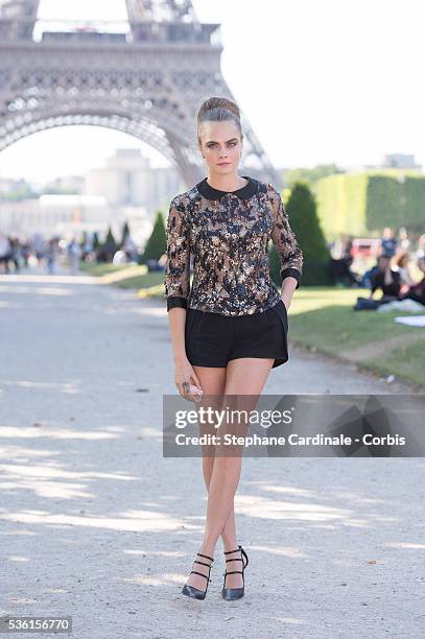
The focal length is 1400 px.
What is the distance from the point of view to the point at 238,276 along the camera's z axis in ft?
14.5

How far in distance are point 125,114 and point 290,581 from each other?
168ft

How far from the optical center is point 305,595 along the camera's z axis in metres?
4.57

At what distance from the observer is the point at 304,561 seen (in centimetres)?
509

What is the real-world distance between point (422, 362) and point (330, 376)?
781 mm

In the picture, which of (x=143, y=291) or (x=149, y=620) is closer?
(x=149, y=620)

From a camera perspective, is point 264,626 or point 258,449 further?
point 258,449

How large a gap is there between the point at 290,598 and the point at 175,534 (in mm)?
1110

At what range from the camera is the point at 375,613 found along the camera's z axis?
434 cm

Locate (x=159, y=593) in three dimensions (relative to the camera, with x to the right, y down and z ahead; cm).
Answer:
(-17, 90, 459)

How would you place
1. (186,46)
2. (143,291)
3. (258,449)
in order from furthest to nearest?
(186,46) > (143,291) > (258,449)

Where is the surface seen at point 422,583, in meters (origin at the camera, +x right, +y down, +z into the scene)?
(0.70, 0.88, 4.71)

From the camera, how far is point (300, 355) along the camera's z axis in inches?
553

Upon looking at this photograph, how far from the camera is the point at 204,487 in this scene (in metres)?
6.77

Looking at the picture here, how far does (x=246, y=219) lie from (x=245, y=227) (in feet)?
0.08

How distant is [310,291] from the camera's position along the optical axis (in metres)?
22.8

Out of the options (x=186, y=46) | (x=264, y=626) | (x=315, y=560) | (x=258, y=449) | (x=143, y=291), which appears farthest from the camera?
(x=186, y=46)

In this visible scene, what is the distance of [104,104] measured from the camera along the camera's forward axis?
175ft

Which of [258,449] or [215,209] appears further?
[258,449]

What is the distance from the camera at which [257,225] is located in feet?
14.6

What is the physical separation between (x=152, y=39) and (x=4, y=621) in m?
49.5

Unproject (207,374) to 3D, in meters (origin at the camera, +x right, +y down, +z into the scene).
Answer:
(-0.02, 0.17, 4.46)

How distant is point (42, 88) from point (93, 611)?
50.2 m
